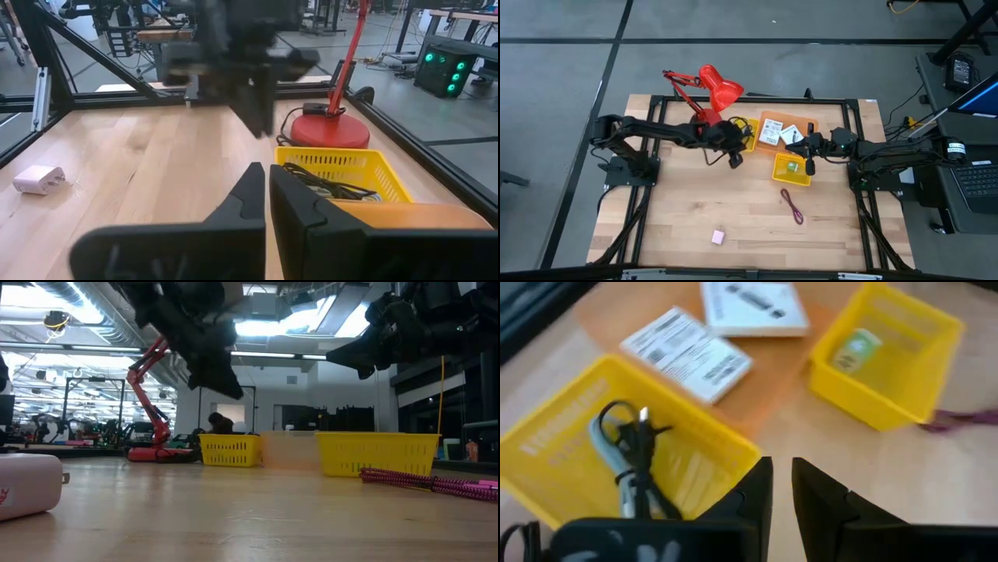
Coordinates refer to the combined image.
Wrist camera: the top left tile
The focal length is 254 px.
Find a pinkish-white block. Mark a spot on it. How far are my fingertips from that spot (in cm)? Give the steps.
Where the fingertips would meet: pixel (273, 183), depth ≈ 10.9 cm
Pinkish-white block: pixel (35, 179), depth ≈ 36.1 cm
Forward = object depth - fingertip depth = 36.1 - 10.9 = 25.2 cm
Right of the fingertips ≈ -31.7 cm
Down from the fingertips ≈ 3.8 cm
Total distance = √(forward² + right² + down²) = √(25.2² + (-31.7)² + 3.8²) = 40.7 cm
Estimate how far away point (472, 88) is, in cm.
305.7
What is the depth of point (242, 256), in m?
0.04
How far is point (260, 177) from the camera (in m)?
0.09
